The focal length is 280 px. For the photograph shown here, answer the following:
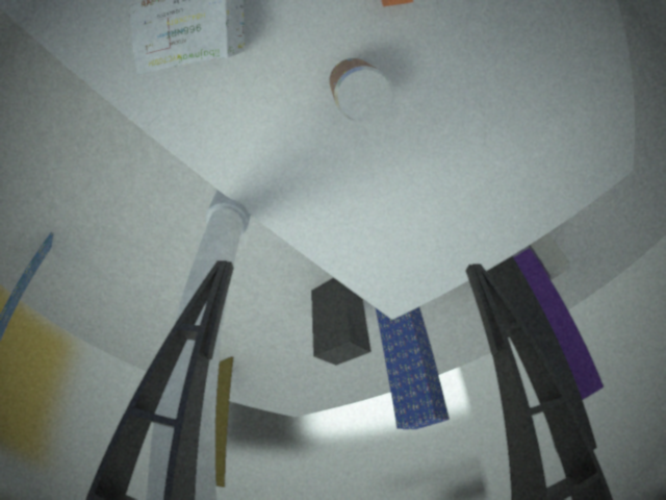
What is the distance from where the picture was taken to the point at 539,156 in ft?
1.56

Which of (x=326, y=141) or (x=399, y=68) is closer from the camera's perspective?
(x=399, y=68)

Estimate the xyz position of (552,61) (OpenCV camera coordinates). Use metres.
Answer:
(0.410, -0.352, 0.325)

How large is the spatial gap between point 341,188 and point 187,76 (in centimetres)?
34.0

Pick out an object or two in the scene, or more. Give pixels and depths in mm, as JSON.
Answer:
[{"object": "can", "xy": [361, 91], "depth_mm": 294}]

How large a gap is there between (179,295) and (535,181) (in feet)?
7.68

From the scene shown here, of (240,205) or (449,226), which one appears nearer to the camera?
(240,205)

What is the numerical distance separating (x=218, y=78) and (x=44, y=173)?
6.253ft

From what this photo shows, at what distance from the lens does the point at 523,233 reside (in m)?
0.64

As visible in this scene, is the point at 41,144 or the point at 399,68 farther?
the point at 41,144

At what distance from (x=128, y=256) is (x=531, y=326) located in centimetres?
259.4

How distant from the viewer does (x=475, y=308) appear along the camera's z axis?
98.44 inches

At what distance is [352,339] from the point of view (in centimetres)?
158.6

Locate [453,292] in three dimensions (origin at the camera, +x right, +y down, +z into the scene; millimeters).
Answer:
(1035, 363, 2245)

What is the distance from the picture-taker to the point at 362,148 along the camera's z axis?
463 millimetres

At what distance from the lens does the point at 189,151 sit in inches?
17.06

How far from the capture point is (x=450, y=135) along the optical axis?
1.472 ft

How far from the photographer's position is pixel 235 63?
34.0 centimetres
